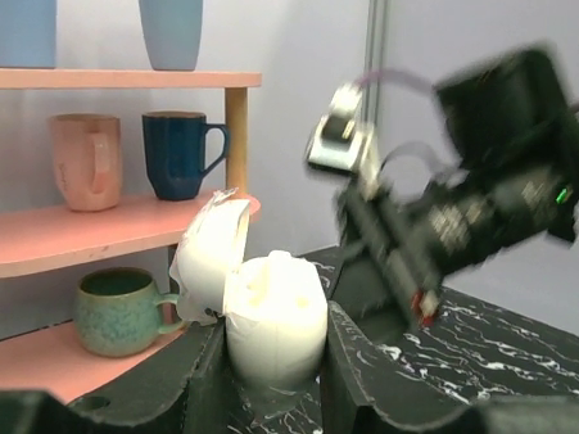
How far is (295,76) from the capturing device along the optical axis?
36.38 inches

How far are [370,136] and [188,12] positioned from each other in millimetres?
351

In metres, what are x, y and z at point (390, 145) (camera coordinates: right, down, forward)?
(0.208, -0.145, 1.039)

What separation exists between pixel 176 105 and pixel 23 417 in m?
0.79

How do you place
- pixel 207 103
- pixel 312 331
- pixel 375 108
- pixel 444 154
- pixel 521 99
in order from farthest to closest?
pixel 375 108 → pixel 444 154 → pixel 207 103 → pixel 521 99 → pixel 312 331

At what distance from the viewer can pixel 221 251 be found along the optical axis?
113 millimetres

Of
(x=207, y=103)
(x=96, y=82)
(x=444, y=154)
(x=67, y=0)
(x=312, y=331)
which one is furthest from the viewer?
(x=444, y=154)

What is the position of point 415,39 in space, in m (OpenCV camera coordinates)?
(0.236, -0.333, 0.961)

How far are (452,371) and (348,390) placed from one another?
0.62m

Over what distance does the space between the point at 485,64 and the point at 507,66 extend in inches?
0.48

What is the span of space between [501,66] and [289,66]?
652 millimetres

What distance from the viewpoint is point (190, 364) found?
0.300ft

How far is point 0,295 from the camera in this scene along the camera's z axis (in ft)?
2.15

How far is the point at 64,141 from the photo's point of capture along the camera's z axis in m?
0.56

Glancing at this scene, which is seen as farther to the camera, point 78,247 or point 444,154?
point 444,154

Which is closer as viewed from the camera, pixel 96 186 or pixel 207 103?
pixel 96 186

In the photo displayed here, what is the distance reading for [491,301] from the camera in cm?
85.6

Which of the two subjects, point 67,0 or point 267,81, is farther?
point 267,81

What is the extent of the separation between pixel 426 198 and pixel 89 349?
1.488 feet

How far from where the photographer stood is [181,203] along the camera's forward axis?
26.05 inches

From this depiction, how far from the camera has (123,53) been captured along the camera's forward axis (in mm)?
711

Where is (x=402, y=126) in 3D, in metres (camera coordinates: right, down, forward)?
(0.225, -0.179, 1.012)

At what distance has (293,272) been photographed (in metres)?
0.12
